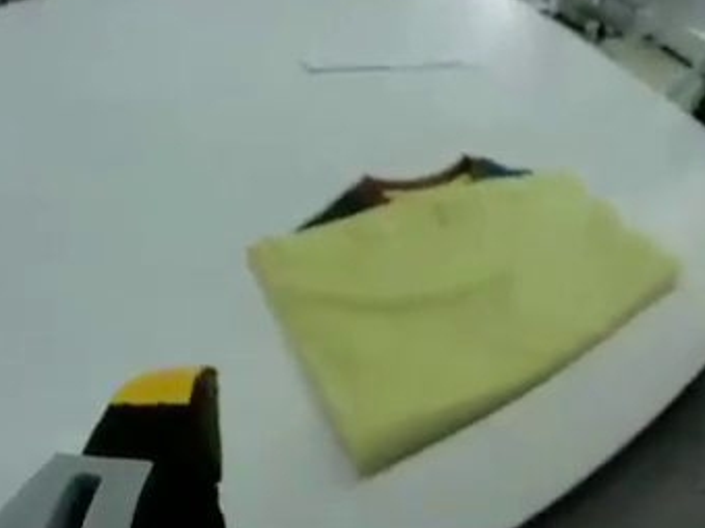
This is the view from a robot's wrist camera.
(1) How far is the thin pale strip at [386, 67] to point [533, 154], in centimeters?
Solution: 26.3 centimeters
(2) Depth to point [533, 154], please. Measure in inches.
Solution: 19.5 inches
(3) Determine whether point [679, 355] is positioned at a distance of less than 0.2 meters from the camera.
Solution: No
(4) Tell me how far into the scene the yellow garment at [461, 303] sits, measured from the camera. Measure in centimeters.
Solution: 33.7 centimeters
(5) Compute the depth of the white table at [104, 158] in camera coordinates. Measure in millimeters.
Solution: 411 millimeters
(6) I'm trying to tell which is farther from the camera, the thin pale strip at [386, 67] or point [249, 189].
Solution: The thin pale strip at [386, 67]
